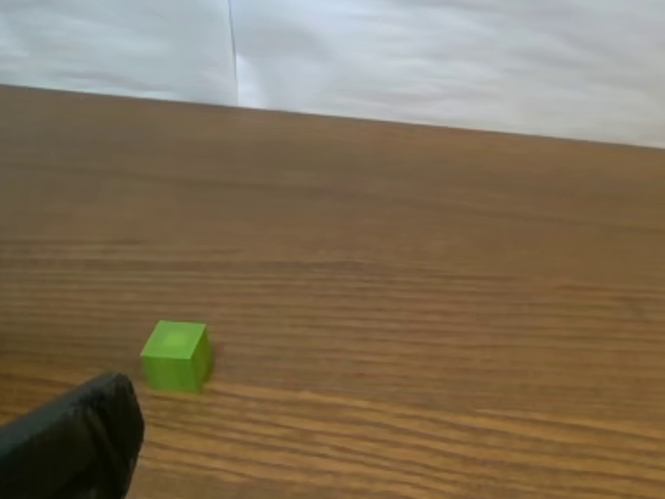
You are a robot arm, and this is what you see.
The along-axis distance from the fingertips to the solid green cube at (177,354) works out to 0.155 metres.
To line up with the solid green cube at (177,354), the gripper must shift left.
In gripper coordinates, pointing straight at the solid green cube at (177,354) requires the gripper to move down.
